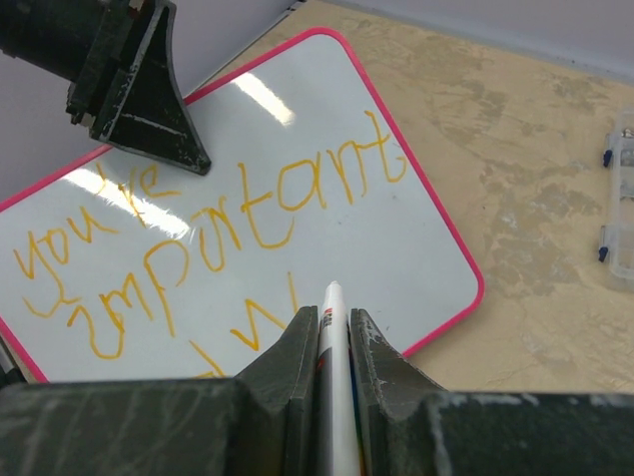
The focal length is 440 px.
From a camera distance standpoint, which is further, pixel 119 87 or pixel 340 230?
pixel 340 230

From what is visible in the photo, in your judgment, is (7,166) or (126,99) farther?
(7,166)

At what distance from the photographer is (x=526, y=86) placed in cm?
53.6

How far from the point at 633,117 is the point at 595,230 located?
0.15 m

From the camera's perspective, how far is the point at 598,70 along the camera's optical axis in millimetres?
520

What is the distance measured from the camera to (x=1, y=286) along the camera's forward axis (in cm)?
35.1

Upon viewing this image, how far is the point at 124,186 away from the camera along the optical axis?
0.36 m

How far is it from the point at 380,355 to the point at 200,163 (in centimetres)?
28.1

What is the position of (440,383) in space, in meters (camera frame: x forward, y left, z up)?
(0.375, -0.109, -0.128)

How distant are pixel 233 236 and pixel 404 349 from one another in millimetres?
173

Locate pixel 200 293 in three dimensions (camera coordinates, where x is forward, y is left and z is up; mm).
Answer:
(367, 96, -46)

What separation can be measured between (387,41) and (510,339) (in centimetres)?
49.0

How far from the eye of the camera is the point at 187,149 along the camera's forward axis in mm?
332

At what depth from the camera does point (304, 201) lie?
37.4 cm

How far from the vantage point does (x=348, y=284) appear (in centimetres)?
37.2

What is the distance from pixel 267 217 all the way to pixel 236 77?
0.12 meters

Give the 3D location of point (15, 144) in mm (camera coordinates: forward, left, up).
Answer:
(642, 429, 133)

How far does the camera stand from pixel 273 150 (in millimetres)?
372

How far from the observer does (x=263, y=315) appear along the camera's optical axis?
36.7 centimetres

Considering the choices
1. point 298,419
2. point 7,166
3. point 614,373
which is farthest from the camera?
point 7,166

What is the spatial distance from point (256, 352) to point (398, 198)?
0.583 feet

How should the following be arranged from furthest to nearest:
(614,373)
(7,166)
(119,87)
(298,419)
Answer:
(7,166), (614,373), (119,87), (298,419)
